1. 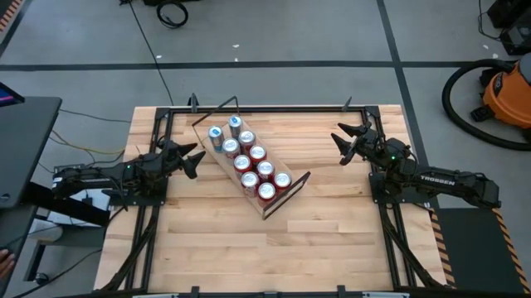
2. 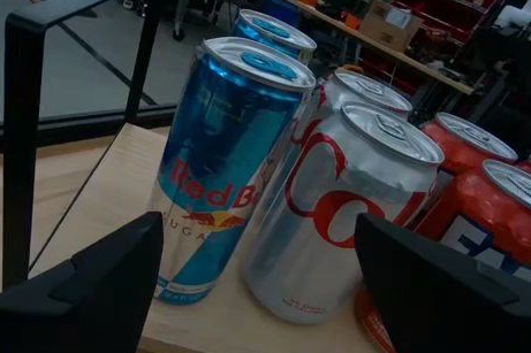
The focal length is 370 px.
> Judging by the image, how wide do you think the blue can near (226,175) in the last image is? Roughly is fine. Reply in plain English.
Something like 48 millimetres.
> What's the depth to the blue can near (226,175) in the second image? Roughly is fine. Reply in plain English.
The camera is 160 millimetres from the blue can near (226,175) in the second image.
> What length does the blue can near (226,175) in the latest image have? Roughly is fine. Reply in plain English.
Around 142 millimetres, longest side.
